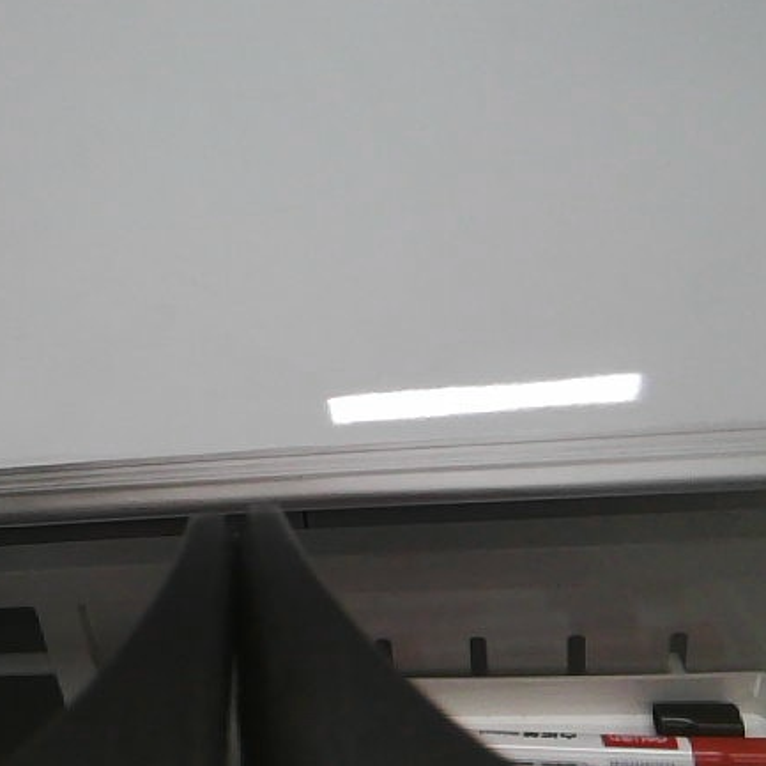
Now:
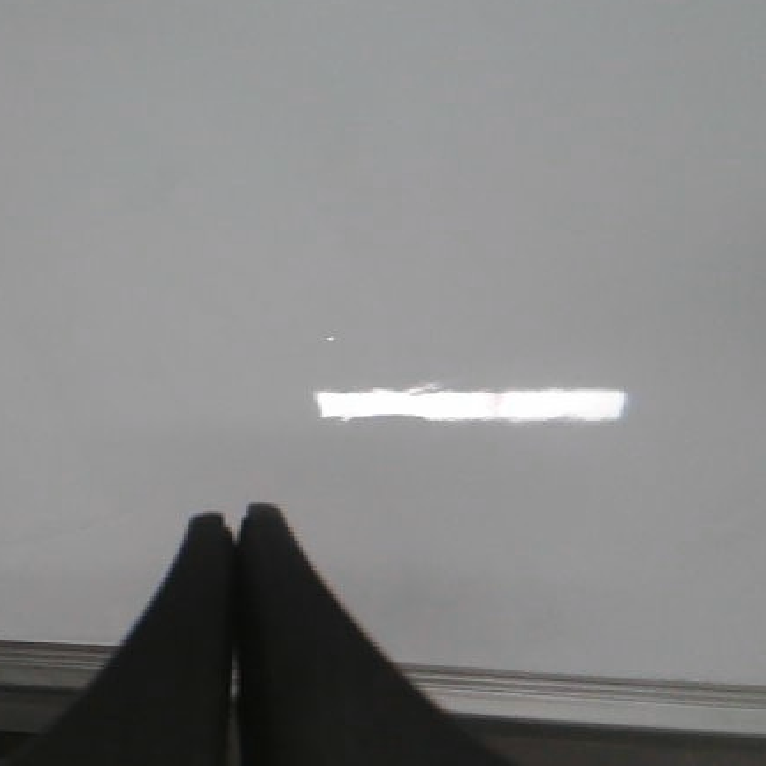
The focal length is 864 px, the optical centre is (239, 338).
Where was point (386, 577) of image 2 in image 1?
[352, 351]
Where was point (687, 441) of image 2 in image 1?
[679, 156]
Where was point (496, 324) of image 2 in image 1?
[454, 58]
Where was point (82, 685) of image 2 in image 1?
[20, 508]
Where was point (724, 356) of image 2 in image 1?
[712, 58]
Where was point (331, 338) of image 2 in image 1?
[273, 99]
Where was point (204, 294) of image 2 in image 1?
[130, 70]
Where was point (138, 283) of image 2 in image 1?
[58, 68]
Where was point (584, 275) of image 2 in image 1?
out of view
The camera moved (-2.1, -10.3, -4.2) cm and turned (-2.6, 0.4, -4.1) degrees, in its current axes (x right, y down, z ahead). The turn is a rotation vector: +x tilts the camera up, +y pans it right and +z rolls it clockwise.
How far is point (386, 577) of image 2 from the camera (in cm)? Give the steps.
In image 1: (352, 351)
Lens distortion: small
Without the rotation = (352, 351) rotated by (2.6, -0.4, 4.1) degrees = (346, 320)
Disparity in y = 320 − 577 = -257 px
Pixels from centre = 320 − 338 = -18 px
Depth = (focal length × move down − pixels from centre × move ahead) / disparity = (864 × (-10.3) − (-18) × (-4.2)) / (-257) = (-8899.2 − 75.6) / (-257) = -8974.8 / (-257) = 34.9 cm
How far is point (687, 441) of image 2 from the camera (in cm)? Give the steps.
In image 1: (679, 156)
Lens distortion: small
Without the rotation = (679, 156) rotated by (2.6, -0.4, 4.1) degrees = (689, 147)
Disparity in y = 147 − 441 = -294 px
Pixels from centre = 147 − 338 = -191 px
Depth = (focal length × move down − pixels from centre × move ahead) / disparity = (864 × (-10.3) − (-191) × (-4.2)) / (-294) = (-8899.2 − 802.2) / (-294) = -9701.4 / (-294) = 33.0 cm
